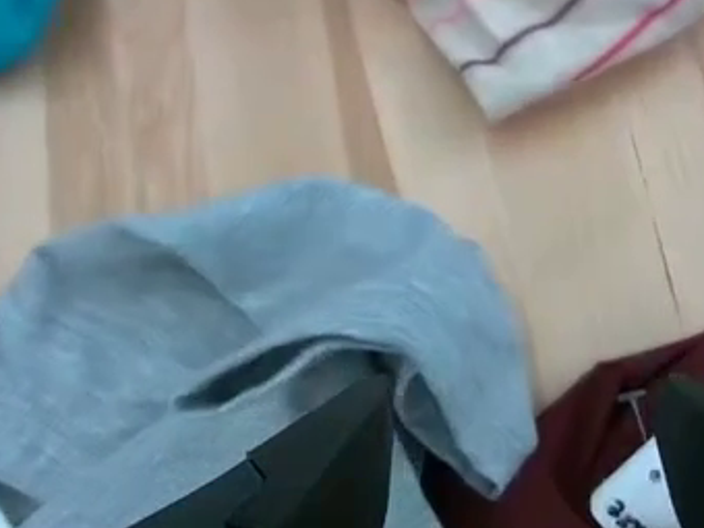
Depth estimate for the spot at (11, 334), please. Measure in cm. 19.4
Does the spot at (495, 247) lie beyond 26 centimetres of the camera? No.
What's the range from the camera to the spot at (510, 286) (cm)? 19.4
How much distance separates the camera from the spot at (423, 373) (cm)? 13.4
For the spot at (454, 326) and the spot at (228, 520), which is farther from the camera? spot at (454, 326)
